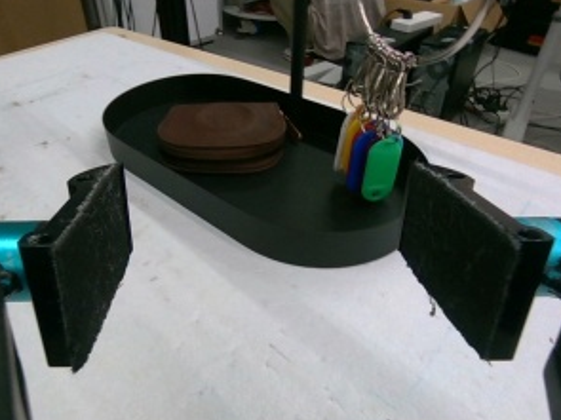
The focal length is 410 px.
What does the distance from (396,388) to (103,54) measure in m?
0.580

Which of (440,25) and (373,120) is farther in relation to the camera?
(440,25)

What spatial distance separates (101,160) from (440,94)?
1.578 meters

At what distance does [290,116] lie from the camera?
1.264ft

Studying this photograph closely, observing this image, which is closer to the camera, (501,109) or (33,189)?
(33,189)

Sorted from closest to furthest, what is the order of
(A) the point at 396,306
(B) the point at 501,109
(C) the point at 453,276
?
1. (C) the point at 453,276
2. (A) the point at 396,306
3. (B) the point at 501,109

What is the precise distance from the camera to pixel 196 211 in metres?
0.291

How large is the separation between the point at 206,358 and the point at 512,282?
164 mm

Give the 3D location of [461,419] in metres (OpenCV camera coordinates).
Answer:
(0.079, 0.093, 0.192)

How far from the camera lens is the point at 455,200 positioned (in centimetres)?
9.5

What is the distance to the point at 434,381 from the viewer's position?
0.206 meters

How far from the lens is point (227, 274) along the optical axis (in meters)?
0.252

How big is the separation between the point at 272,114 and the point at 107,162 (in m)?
0.151

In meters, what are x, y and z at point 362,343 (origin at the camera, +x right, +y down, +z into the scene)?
(0.042, 0.069, 0.220)

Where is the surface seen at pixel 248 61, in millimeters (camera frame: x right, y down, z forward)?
(-196, -876, 2437)

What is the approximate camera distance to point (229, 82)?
425mm

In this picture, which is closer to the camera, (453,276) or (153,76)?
(453,276)

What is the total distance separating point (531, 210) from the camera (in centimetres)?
31.1

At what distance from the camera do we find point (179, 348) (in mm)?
211

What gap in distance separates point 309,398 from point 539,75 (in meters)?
1.740

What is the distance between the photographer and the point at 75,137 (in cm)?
38.4

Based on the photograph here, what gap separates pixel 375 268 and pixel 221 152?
145 millimetres

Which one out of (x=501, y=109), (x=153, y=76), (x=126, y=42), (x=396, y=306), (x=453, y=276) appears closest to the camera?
(x=453, y=276)
